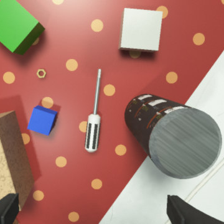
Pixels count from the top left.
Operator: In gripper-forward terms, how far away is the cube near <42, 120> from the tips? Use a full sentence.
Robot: Depth-wise, along the approach, the cube near <42, 120> lies in front of the fingers by 166 mm.
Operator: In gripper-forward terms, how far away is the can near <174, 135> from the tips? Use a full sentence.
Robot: Depth-wise, along the approach, the can near <174, 135> lies in front of the fingers by 60 mm.
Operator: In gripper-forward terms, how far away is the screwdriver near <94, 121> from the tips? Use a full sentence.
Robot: Depth-wise, along the approach, the screwdriver near <94, 121> lies in front of the fingers by 177 mm.
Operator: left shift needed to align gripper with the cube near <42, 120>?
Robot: Yes
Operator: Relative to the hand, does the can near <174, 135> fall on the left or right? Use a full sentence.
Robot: Relative to my fingers, the can near <174, 135> is on my right.
